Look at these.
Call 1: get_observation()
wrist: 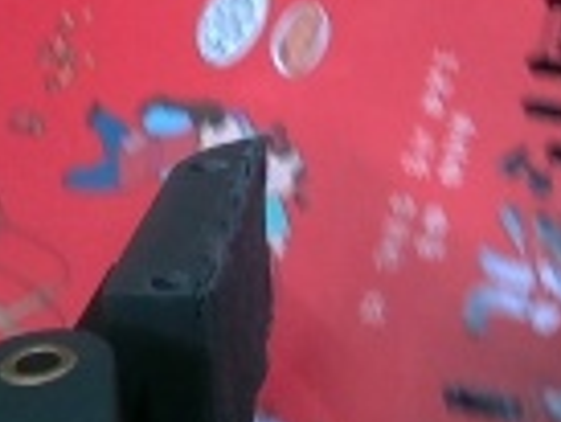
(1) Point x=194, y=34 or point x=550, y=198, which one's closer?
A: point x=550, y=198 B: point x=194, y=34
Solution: A
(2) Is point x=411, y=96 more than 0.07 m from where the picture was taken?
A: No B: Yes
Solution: B
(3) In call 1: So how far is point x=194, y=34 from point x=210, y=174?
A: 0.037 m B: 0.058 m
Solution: B
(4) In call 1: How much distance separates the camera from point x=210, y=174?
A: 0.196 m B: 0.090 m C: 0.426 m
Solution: B
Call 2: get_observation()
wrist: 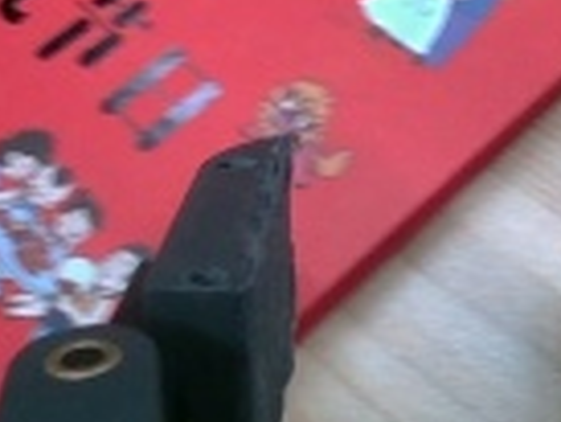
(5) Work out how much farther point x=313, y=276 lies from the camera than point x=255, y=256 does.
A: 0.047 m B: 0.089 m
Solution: A
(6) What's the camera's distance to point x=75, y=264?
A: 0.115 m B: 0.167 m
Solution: A
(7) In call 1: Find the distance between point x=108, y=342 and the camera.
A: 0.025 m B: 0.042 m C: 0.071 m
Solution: C
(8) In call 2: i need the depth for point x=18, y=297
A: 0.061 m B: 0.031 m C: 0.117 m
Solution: C
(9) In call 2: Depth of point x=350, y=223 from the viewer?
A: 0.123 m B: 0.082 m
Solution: A
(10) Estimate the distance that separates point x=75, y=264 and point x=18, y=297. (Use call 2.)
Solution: 0.009 m.
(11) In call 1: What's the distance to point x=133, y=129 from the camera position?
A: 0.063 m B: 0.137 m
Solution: B
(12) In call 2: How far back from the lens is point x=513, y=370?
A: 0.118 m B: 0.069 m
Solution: A
